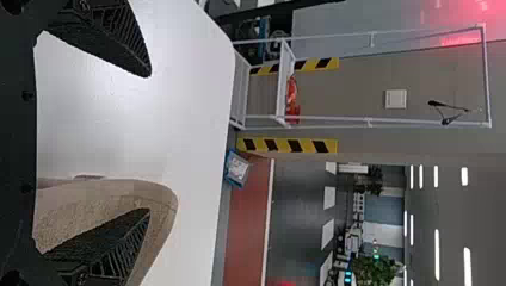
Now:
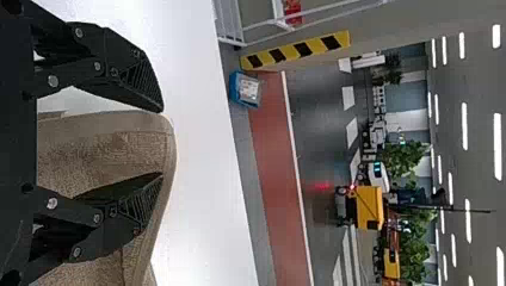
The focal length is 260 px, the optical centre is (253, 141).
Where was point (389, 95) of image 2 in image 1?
[368, 205]
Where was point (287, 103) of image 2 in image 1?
[270, 189]
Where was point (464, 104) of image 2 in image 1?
[437, 231]
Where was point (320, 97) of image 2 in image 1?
[303, 191]
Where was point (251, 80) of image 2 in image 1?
[241, 160]
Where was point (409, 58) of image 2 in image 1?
[391, 174]
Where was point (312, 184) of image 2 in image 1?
[277, 280]
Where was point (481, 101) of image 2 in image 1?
[452, 233]
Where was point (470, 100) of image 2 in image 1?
[442, 229]
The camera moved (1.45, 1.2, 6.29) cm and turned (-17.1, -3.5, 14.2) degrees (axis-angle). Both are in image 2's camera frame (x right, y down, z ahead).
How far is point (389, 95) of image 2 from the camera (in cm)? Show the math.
Same point in image 1: (368, 205)
Lens distortion: small
With the camera's turn undone = (368, 205) rotated by (17.1, 3.5, -14.2) degrees = (389, 95)
Shift in x = 389 - 389 = 0 px, too small to triangulate
Depth by eye ≈ 1354.3 cm
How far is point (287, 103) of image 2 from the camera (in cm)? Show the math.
Same point in image 1: (270, 189)
Lens distortion: small
With the camera's turn undone = (270, 189) rotated by (17.1, 3.5, -14.2) degrees = (287, 104)
Shift in y = 104 - 103 = 1 px, too small to triangulate
Depth by eye ≈ 285.3 cm
